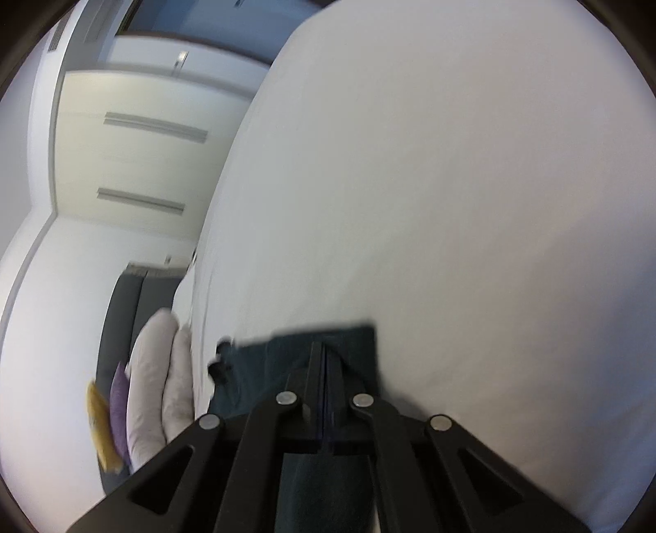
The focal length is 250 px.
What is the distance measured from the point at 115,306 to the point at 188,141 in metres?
1.416

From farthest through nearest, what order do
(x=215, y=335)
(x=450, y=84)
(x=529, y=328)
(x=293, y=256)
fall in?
(x=215, y=335), (x=293, y=256), (x=450, y=84), (x=529, y=328)

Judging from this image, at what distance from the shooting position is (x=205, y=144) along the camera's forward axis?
1.648m

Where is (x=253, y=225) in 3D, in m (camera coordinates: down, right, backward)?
(-0.065, -0.090, -0.280)

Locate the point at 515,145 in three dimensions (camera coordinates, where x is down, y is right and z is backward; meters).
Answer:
(-0.041, 0.055, -0.052)

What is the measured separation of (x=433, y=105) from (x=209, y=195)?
7.890 ft

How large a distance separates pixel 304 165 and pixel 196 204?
93.04 inches

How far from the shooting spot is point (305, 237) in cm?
15.7

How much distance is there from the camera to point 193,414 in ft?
2.556

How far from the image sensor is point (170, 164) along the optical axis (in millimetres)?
1646

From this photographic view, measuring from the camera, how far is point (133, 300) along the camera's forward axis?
4.901 ft

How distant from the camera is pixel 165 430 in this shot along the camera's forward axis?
2.152ft

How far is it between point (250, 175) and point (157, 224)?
2.369m

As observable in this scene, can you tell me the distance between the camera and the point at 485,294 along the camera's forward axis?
0.198 feet

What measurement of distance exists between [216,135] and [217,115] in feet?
0.573

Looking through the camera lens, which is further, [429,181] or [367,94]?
[367,94]

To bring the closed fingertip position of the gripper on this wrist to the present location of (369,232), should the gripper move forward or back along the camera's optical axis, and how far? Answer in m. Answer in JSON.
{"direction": "back", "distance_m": 0.023}

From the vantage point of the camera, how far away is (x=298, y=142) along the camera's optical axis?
19.8 cm

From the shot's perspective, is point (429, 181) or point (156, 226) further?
point (156, 226)

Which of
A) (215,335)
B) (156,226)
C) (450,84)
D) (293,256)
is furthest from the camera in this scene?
(156,226)

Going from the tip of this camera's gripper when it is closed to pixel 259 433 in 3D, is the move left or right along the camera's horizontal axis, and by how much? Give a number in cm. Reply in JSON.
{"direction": "left", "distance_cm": 2.1}

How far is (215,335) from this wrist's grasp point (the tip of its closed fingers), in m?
0.376

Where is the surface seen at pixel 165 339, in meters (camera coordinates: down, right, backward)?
(0.246, -0.707, -0.894)

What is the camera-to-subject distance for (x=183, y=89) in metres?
1.191

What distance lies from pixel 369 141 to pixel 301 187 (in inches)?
2.94

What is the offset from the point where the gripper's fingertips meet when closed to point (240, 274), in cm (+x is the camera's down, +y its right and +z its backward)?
(-4.6, -11.1, -16.6)
